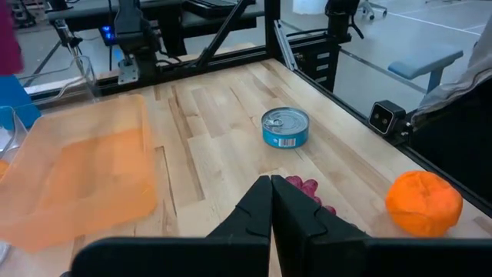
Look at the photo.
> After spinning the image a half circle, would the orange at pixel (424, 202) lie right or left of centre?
Left
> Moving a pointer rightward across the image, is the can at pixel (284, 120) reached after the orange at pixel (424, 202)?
No
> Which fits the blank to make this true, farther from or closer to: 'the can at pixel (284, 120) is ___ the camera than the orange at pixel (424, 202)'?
Farther from
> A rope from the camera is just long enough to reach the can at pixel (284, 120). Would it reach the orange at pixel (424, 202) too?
Yes
